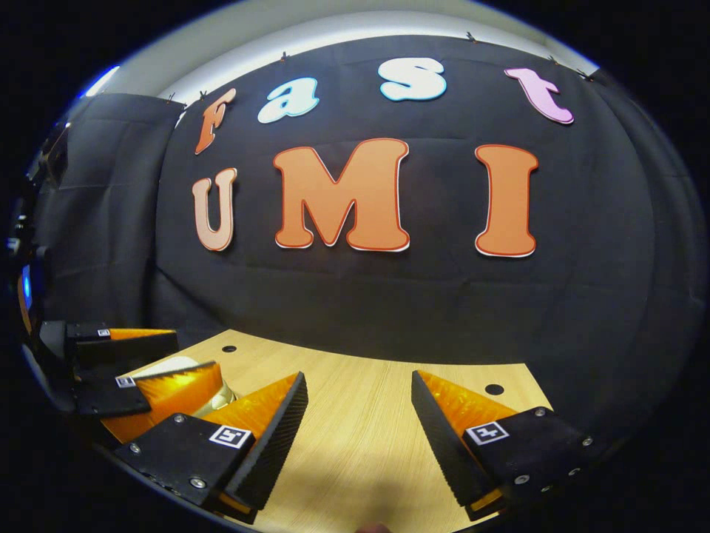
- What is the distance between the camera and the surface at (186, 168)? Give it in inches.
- 29.6in
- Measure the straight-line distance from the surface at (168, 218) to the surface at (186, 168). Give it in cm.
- 26.6cm
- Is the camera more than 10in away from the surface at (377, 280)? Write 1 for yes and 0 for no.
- 1
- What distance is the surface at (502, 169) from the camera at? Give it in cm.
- 42.9cm
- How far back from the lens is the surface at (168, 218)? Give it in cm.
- 81.0cm
